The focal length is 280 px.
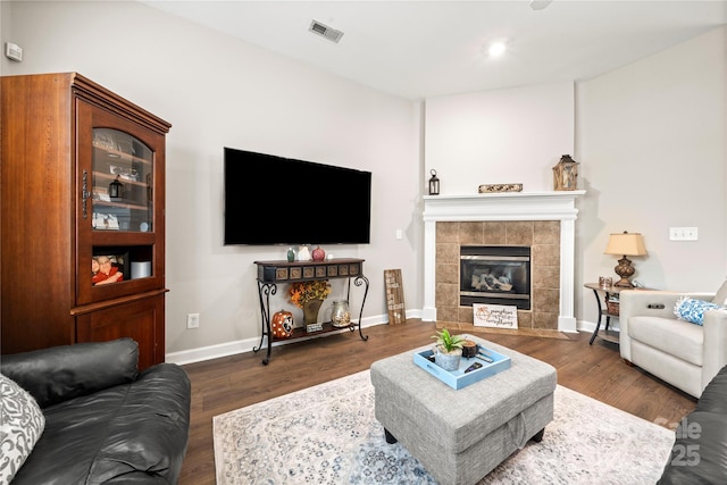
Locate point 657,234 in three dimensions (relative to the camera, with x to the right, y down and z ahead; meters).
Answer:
(3.04, -0.08, 2.95)

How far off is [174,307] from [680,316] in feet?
13.4

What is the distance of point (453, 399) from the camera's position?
1230mm

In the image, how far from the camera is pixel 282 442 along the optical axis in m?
1.55

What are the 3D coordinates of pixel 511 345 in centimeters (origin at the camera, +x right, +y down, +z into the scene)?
(152, 106, 293)

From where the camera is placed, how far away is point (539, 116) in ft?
11.3

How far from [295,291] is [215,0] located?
251 centimetres

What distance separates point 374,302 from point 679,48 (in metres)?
4.04

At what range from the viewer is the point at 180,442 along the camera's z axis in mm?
1002

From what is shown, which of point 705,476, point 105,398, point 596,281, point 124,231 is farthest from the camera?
point 596,281

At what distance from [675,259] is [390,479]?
3472mm

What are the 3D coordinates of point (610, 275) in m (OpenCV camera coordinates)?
(2.82, 0.38, 3.25)

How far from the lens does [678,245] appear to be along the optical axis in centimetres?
282

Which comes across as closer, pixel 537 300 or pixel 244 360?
pixel 244 360

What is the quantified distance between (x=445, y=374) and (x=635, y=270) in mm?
3061

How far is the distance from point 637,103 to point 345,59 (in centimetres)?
316

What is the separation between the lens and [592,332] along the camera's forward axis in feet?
10.9

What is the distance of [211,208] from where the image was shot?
2.57m

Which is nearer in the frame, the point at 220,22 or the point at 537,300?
the point at 220,22

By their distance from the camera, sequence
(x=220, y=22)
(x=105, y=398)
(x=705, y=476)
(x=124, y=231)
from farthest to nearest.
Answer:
(x=220, y=22) → (x=124, y=231) → (x=105, y=398) → (x=705, y=476)

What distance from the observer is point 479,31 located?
256 centimetres

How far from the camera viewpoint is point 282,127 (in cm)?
293

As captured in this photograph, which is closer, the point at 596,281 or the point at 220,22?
the point at 220,22
